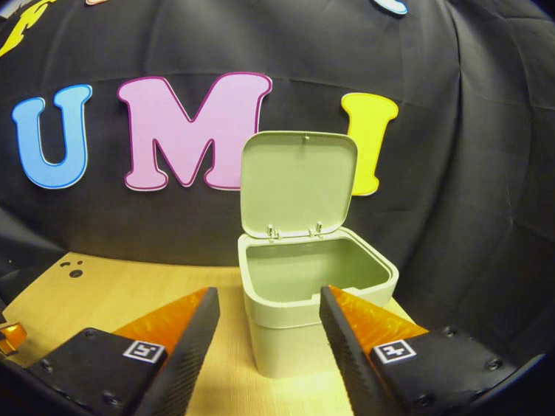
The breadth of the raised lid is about 187 millimetres.
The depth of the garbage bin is 214 millimetres.
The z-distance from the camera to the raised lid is 371 millimetres.
